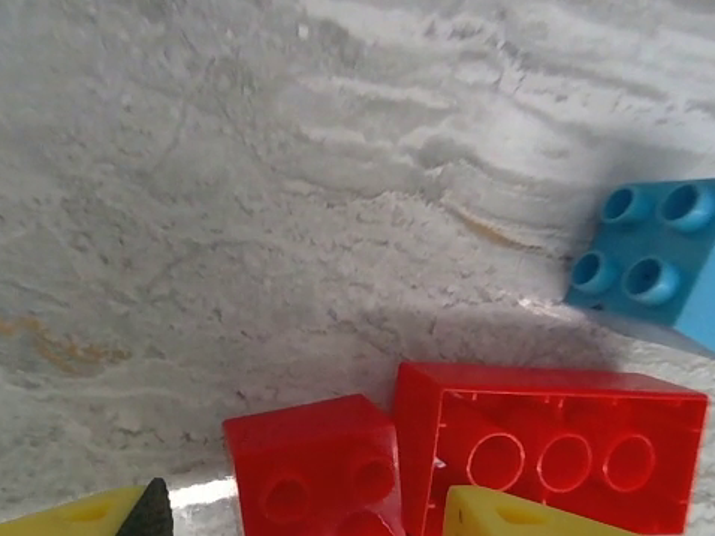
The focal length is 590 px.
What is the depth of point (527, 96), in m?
0.129
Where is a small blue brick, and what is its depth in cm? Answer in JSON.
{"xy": [670, 273], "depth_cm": 11.0}
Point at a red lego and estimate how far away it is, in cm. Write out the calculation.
Position in the image: (314, 464)
Edges: (240, 513), (398, 485)
Apparent span = √((398 − 240)² + (513 − 485)²) = 160 px
True span ≈ 3.0 cm
Depth = focal length × true span / apparent span = 590 × 3.0 / 160 = 11.1 cm
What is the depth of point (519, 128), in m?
0.130
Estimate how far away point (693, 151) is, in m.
0.141
